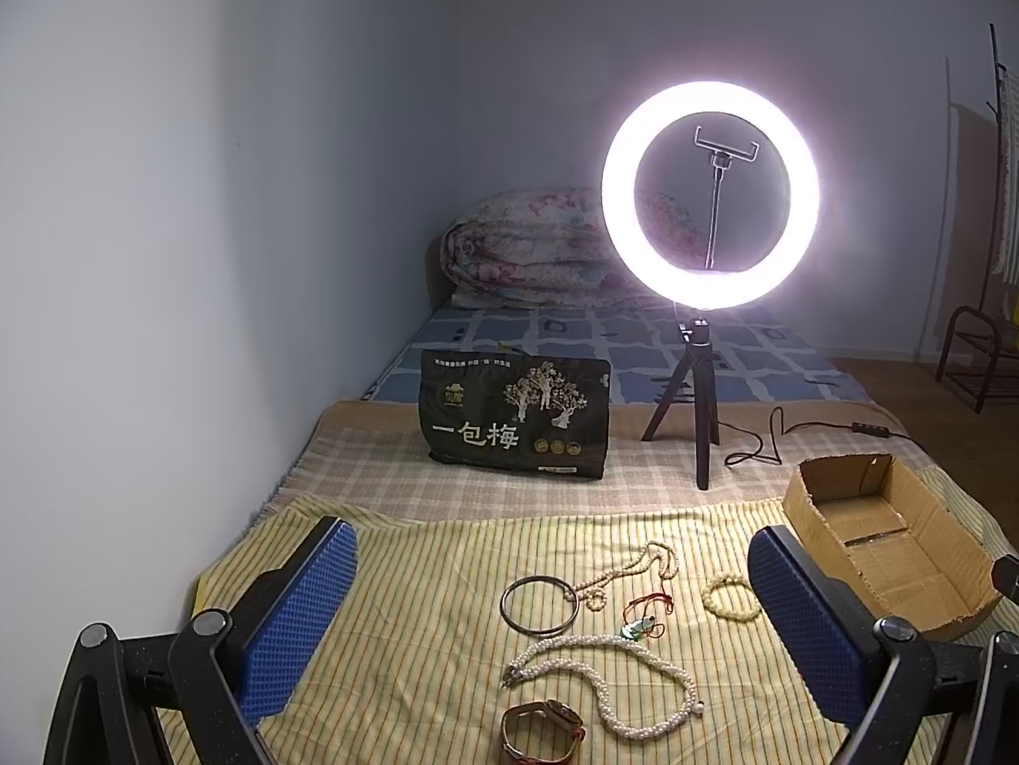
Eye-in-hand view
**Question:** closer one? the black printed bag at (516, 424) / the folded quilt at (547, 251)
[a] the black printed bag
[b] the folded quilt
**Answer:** [a]

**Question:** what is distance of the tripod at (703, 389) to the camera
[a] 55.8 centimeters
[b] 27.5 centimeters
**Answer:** [a]

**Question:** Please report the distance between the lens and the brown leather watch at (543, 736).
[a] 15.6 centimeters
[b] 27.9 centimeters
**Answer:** [b]

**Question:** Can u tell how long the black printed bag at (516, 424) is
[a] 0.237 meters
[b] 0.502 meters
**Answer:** [a]

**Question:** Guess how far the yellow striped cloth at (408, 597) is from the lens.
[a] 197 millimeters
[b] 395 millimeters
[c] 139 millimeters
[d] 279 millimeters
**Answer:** [b]

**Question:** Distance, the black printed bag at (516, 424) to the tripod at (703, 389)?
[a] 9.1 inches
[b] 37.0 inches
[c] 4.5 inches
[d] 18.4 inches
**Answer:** [a]

